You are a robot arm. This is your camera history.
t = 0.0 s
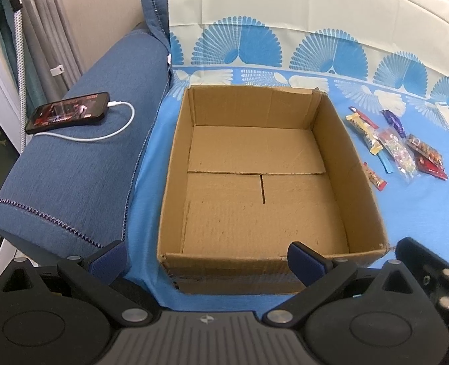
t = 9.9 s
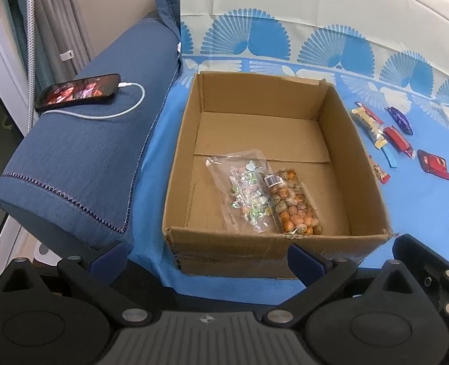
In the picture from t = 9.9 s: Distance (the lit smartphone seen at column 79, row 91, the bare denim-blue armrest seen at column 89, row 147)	13 centimeters.
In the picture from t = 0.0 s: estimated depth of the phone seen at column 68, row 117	34 centimeters.
